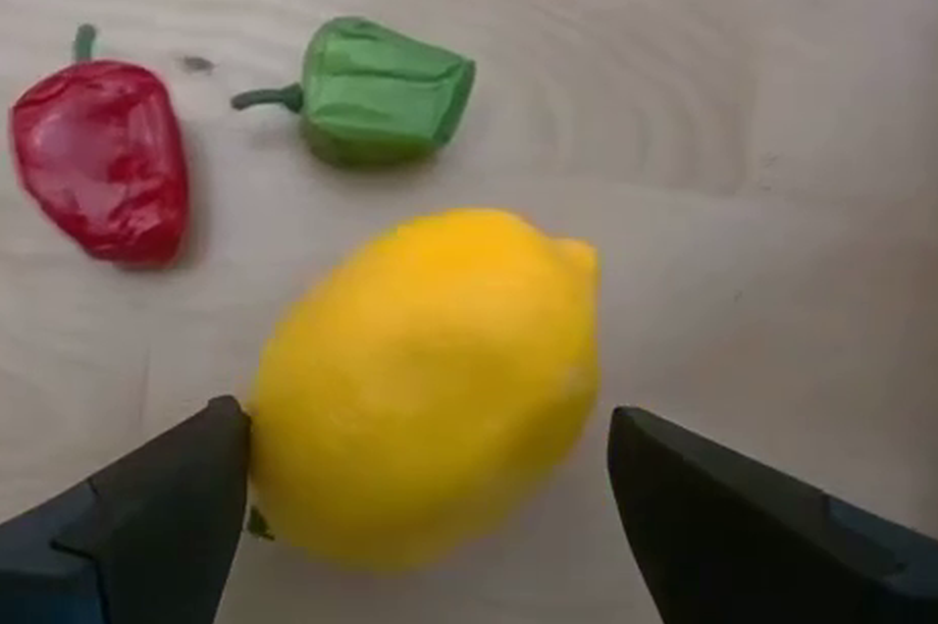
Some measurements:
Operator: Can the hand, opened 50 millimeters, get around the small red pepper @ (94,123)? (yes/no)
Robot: yes
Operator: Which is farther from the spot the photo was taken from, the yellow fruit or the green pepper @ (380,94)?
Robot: the green pepper
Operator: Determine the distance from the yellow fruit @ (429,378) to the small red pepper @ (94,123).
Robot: approximately 74 millimeters
